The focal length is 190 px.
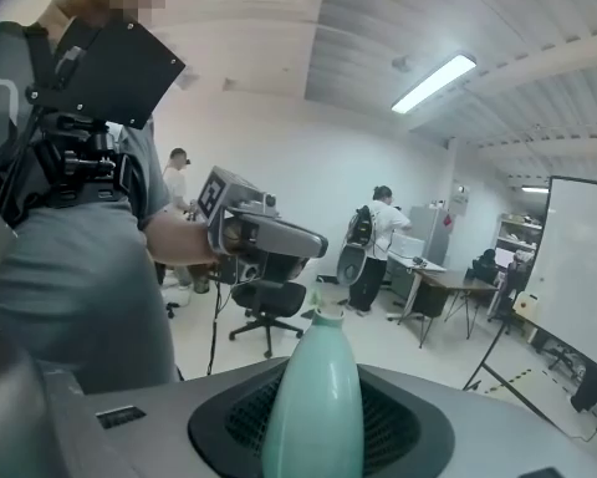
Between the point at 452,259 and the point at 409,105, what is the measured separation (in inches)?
115.45

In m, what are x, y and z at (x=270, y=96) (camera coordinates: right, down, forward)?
(-0.463, -2.141, 2.531)

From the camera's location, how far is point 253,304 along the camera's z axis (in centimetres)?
137.8

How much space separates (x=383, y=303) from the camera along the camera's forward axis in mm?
2587

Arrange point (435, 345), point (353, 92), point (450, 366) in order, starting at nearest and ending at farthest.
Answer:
point (450, 366) < point (435, 345) < point (353, 92)

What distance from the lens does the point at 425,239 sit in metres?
2.533

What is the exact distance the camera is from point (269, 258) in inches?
10.08

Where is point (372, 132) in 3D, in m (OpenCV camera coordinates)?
(1.136, -1.735, 2.701)

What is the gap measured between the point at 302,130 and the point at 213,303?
8.733ft

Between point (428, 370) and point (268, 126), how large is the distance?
11.754ft

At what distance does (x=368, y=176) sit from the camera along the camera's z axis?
2.810 meters

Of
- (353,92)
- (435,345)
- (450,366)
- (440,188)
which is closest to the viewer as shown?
(450,366)

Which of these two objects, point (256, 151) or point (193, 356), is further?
point (256, 151)

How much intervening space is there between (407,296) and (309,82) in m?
3.683

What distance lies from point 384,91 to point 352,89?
0.468 m

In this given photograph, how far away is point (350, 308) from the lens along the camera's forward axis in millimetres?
2366

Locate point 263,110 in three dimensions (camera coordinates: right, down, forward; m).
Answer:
(-0.558, -1.908, 2.560)

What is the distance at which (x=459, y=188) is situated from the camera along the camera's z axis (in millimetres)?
2748

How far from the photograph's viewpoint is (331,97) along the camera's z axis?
8.504 feet

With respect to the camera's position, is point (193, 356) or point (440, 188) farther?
point (440, 188)

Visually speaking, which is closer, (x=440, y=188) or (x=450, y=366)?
(x=450, y=366)

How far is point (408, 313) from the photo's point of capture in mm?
2066

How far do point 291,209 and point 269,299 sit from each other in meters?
1.673
